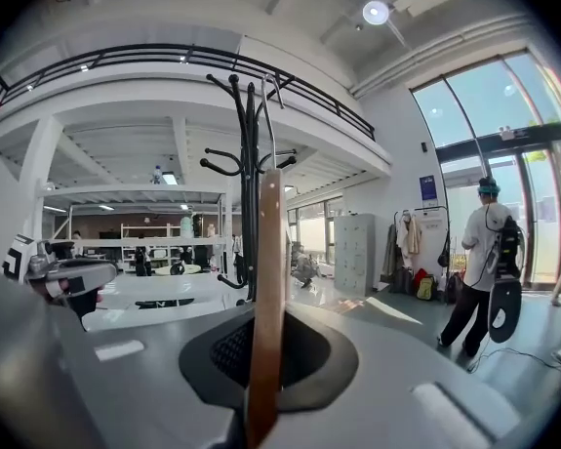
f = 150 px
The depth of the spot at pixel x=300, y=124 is 151.1 centimetres.
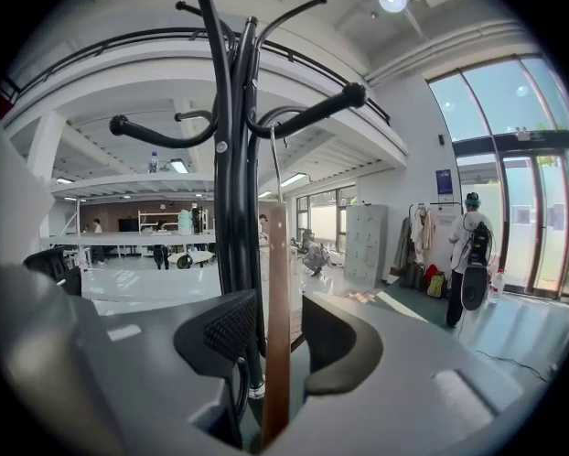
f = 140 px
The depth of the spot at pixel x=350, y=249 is 313.2 centimetres.
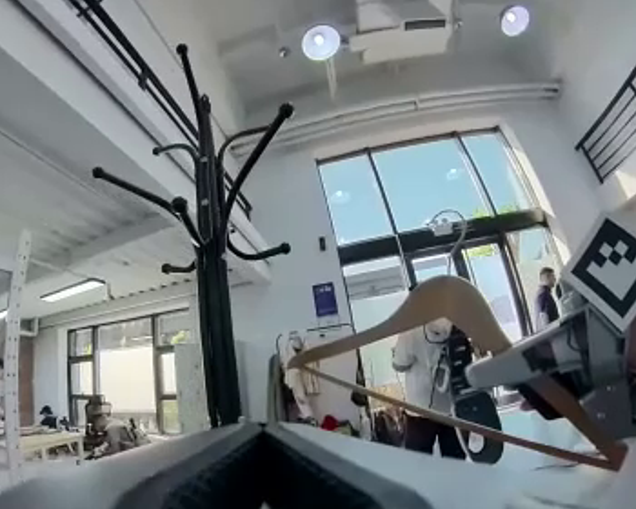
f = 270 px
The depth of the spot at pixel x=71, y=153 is 113.7 centimetres.
